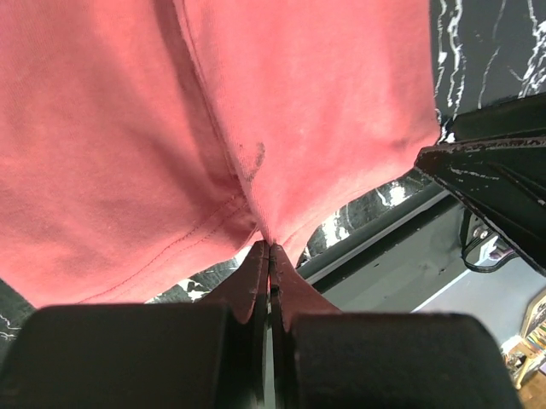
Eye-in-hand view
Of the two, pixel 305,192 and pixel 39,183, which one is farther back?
pixel 305,192
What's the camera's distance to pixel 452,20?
20.4 centimetres
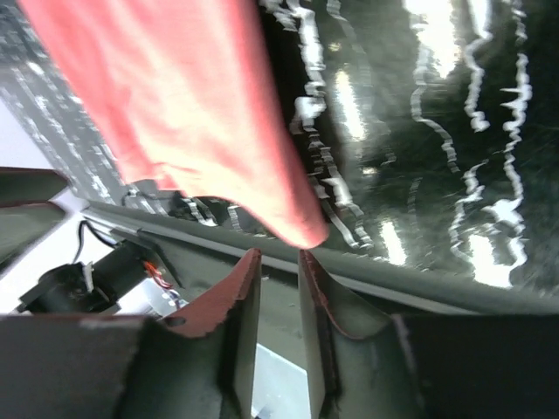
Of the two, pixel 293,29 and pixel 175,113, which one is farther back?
pixel 175,113
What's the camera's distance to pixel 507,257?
11.8 centimetres
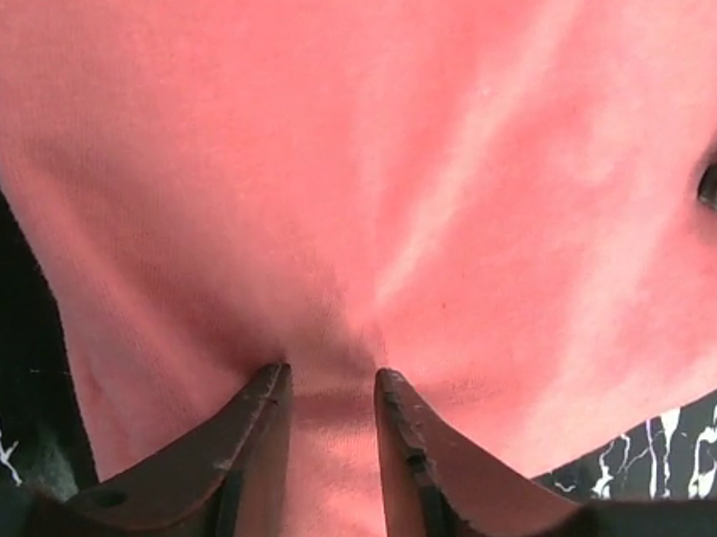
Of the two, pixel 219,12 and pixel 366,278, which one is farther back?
pixel 366,278
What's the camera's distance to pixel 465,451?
9.5 centimetres
